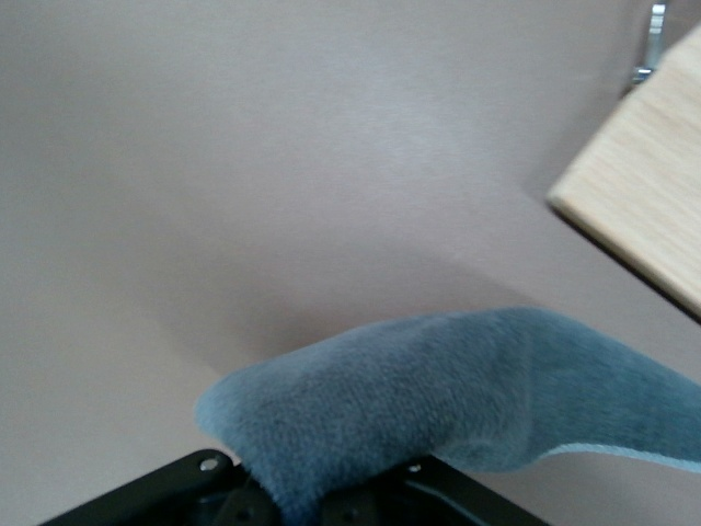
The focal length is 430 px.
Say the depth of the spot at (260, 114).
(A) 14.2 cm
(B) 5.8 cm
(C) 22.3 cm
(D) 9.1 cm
(C) 22.3 cm
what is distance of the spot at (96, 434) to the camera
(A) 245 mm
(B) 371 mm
(A) 245 mm
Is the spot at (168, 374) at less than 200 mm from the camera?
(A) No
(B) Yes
(A) No
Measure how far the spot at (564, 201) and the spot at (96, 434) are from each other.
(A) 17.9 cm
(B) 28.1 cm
(B) 28.1 cm
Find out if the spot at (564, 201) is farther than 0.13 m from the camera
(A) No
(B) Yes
(B) Yes
